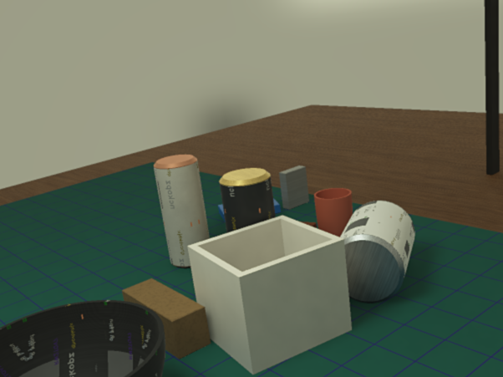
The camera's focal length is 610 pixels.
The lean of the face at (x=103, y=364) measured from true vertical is 35°.
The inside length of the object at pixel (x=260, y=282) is 9.4 cm.
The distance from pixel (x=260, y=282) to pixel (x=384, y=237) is 15.2 cm.
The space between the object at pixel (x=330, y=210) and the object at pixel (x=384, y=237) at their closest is 4.6 cm.
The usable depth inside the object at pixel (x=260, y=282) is 8.4 cm.
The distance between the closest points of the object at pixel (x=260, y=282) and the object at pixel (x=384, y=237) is 2.1 cm.
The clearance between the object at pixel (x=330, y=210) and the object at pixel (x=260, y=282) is 13.4 cm.
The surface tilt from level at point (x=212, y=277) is 90°.
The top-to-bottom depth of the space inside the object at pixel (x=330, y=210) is 5.6 cm.
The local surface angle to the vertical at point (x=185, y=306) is 90°.
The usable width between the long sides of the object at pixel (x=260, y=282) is 8.4 cm.
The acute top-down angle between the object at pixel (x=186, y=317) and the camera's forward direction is 36°.
